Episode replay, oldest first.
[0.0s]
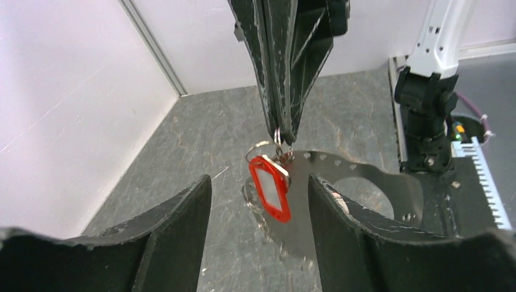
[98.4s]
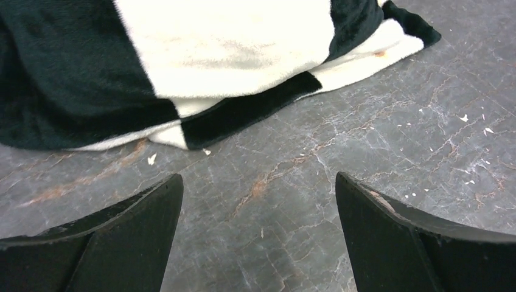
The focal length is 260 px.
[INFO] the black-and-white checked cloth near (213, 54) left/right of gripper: Left.
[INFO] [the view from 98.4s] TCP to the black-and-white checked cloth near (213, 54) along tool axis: 0.09 meters.
